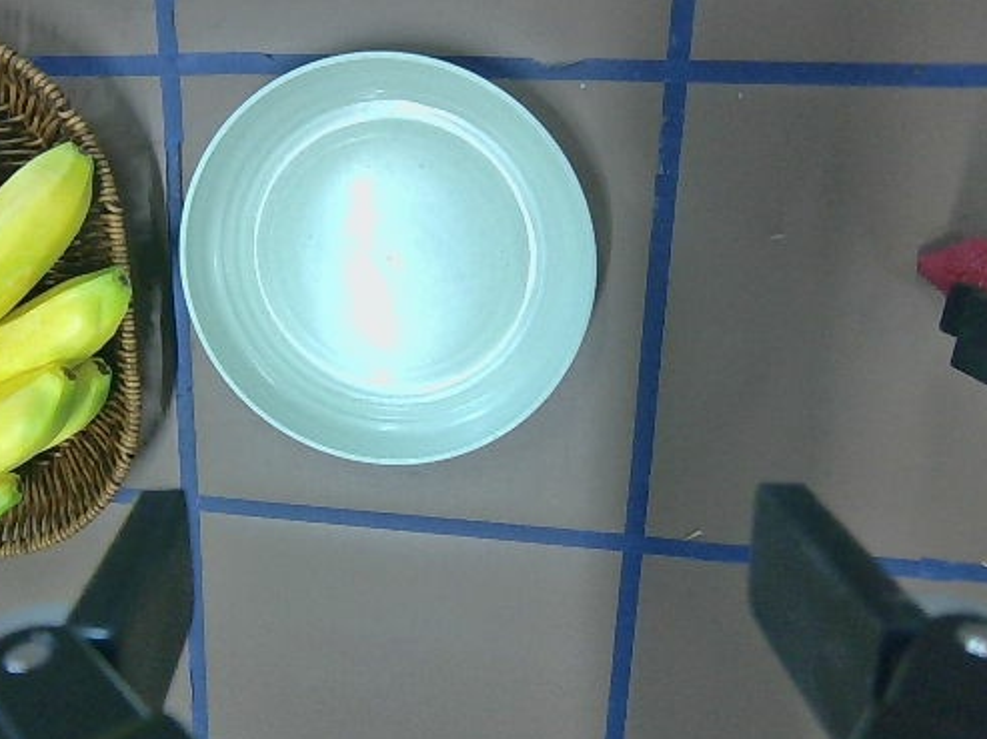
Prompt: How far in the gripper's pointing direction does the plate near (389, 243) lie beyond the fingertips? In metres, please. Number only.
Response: 0.298

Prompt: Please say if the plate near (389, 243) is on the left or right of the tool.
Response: left

